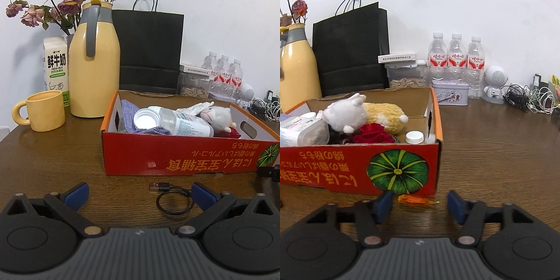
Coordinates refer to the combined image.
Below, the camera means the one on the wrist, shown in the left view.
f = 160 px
Q: Please determine how far apart the yellow mug near column 44, row 111 and the yellow thermos jug near column 94, row 64 are. I need it in m. Digits only.
A: 0.153
Q: Please determine how far apart the milk carton near column 55, row 66 and the black paper bag near column 149, row 49 are. I need it in m. Digits only.
A: 0.297
Q: Please determine how far apart the red cardboard box near column 184, row 157 and the spot at column 12, row 182 are. I need it in m. Digits only.
A: 0.257
Q: Please determine how far apart the spot at column 86, row 180 and the spot at column 215, row 233 are. I need it in m. Digits only.
A: 0.191
